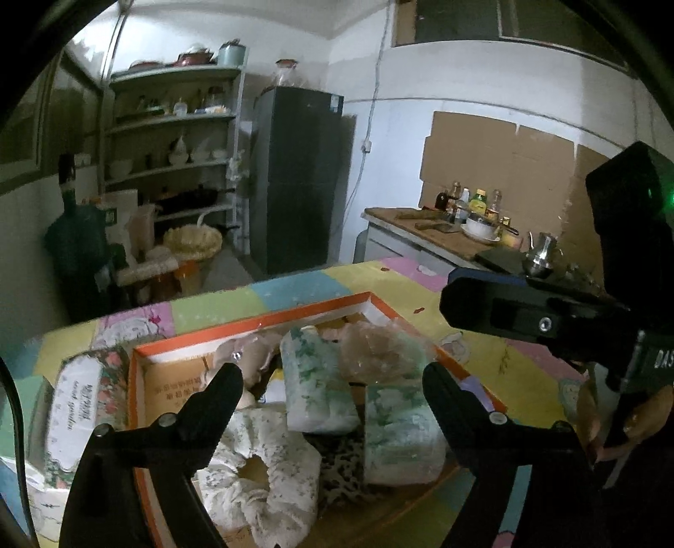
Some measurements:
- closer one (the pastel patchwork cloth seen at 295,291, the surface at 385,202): the pastel patchwork cloth seen at 295,291
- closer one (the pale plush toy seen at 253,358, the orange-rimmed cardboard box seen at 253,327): the pale plush toy
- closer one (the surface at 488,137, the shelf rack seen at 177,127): the surface at 488,137
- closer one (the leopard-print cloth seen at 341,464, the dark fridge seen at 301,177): the leopard-print cloth
